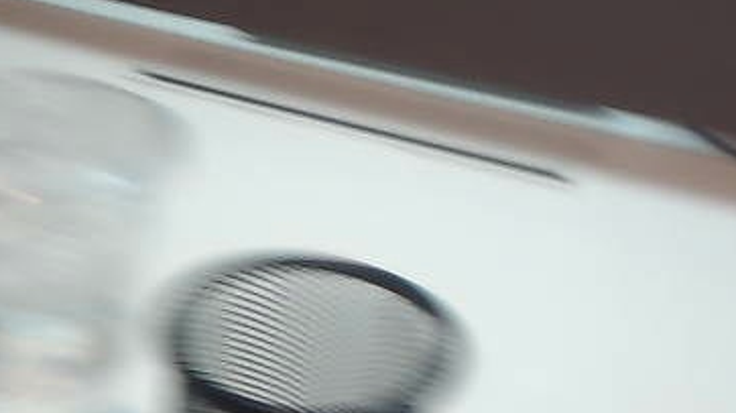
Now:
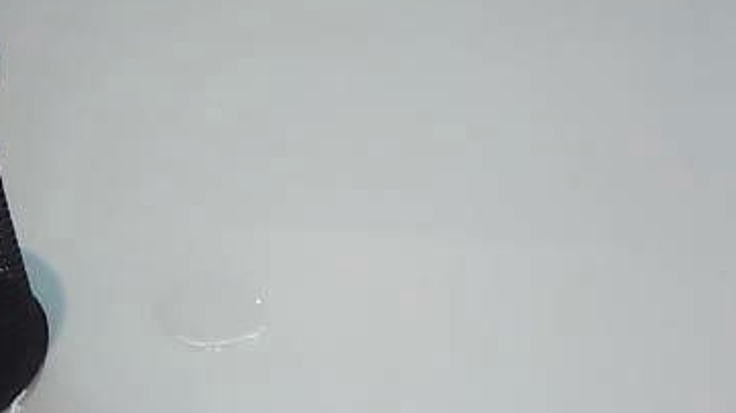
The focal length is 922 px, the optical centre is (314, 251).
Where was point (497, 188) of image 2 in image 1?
out of view
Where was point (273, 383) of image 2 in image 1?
out of view
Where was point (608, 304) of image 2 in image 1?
out of view
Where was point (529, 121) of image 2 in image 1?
out of view
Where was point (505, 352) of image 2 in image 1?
out of view
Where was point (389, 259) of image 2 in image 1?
out of view
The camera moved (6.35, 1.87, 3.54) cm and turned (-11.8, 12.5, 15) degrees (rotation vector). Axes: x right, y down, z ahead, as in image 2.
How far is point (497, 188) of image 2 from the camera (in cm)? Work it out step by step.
Match in image 1: out of view, so can't triangulate
Estimated depth ≈ 36.4 cm
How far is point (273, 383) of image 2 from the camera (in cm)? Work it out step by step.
Match in image 1: out of view, so can't triangulate
Estimated depth ≈ 28.1 cm
